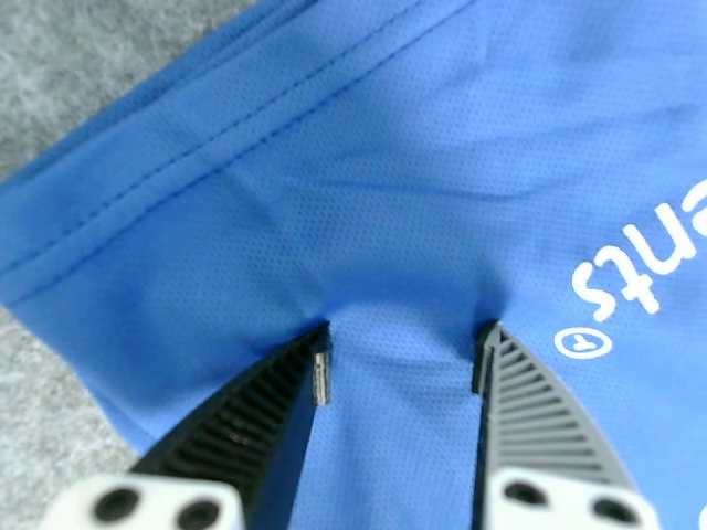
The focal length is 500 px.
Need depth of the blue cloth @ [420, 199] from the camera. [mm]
120 millimeters.
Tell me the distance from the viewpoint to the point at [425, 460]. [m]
0.144 meters.
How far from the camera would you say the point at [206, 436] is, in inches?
3.5 inches.
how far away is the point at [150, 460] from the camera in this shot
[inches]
3.2 inches.
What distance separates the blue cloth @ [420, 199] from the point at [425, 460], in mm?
76 millimeters.
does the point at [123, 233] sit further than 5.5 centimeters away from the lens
Yep.
